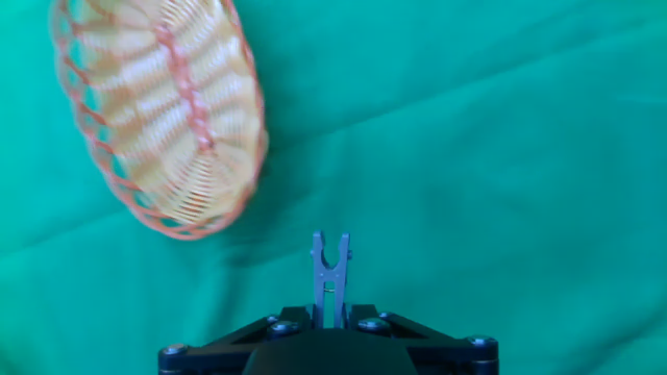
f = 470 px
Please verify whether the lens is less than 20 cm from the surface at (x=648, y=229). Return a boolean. False
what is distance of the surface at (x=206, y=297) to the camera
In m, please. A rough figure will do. 0.38
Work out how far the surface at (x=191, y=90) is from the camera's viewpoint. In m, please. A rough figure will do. 0.35
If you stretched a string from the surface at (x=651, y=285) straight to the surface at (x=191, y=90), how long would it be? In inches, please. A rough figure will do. 13
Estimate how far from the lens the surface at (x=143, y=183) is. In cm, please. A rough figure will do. 36
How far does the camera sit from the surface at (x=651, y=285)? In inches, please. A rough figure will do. 11
